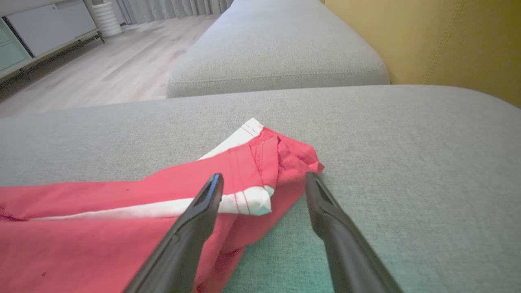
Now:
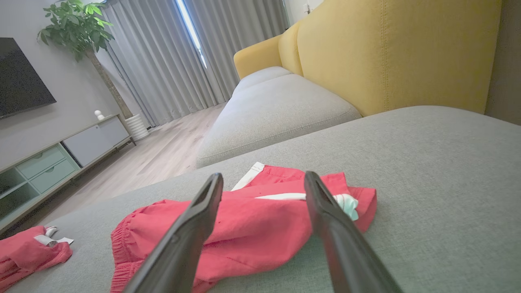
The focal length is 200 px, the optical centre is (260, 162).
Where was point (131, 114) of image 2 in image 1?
[101, 1]
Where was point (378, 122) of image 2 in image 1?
[431, 100]
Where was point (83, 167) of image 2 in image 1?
[35, 57]
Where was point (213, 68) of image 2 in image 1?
out of view
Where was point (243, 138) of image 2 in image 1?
[236, 69]
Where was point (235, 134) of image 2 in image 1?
[225, 60]
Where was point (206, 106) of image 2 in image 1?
[197, 13]
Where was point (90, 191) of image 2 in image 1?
[44, 89]
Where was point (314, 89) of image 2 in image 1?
[340, 25]
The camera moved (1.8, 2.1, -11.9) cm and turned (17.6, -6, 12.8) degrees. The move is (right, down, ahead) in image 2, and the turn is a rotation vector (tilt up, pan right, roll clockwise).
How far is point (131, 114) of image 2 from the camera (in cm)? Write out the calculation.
Same point in image 1: (101, 1)
Lens distortion: too large to triangulate
Depth by eye ≈ 309.2 cm
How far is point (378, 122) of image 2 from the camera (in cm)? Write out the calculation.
Same point in image 1: (431, 100)
Lens distortion: small
With the camera's turn undone = (431, 100) rotated by (-17.6, 6, -12.8) degrees = (443, 121)
Disparity in x = 443 - 378 = 65 px
Pixels from centre = 443 - 260 = 183 px
Depth = (focal length * move right - pixels from centre * move ahead) / disparity = (200 * 1.8 - 183 * (-11.9)) / 65 = (360 - (-2177.7)) / 65 = 2537.7 / 65 = 39.0 cm
